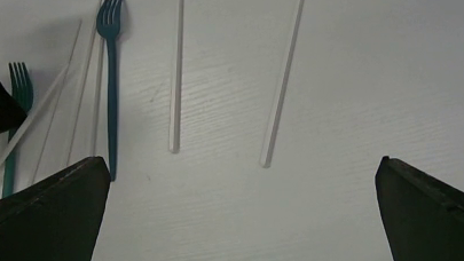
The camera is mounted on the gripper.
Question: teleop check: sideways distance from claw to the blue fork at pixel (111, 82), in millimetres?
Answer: 117 millimetres to the left.

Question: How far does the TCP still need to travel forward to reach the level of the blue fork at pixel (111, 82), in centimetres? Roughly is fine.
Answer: 20 centimetres.

